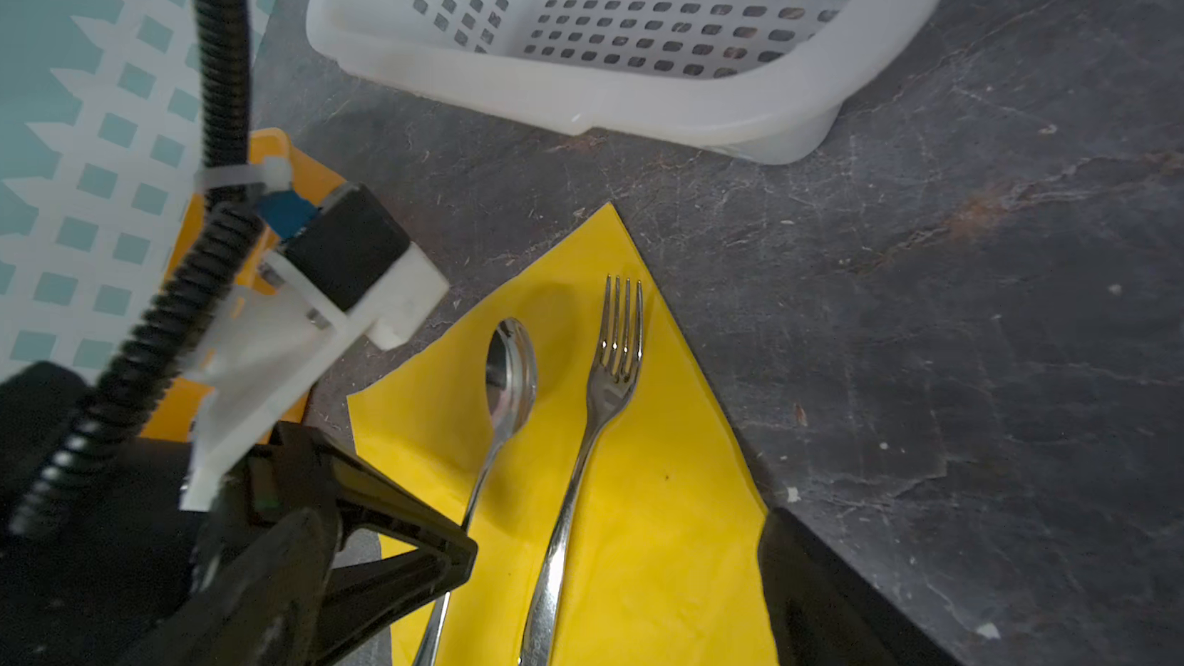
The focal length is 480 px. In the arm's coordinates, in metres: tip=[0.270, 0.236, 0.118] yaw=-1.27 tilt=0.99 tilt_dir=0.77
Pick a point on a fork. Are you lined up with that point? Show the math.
Fork: at (579, 477)
Spot straight below the gripper: (702, 509)
Error right in the picture ~ -0.050 m
Error up in the picture ~ 0.010 m
Picture right, in the arm's axes = (cos(yaw), sin(yaw)) = (cos(-1.27), sin(-1.27)) = (0.296, -0.955)
Picture up, in the arm's axes = (-sin(yaw), cos(yaw)) = (0.955, 0.296)
Move = error right * picture right + error up * picture up = -0.050 * (0.296, -0.955) + 0.010 * (0.955, 0.296) = (-0.005, 0.051) m
New position = tip + move = (0.270, 0.236) + (-0.005, 0.051) = (0.265, 0.287) m
Length of the move = sqrt((-0.005)**2 + 0.051**2) = 0.051 m
Lined up (within 0.02 m)? 0.051 >= 0.02, so no
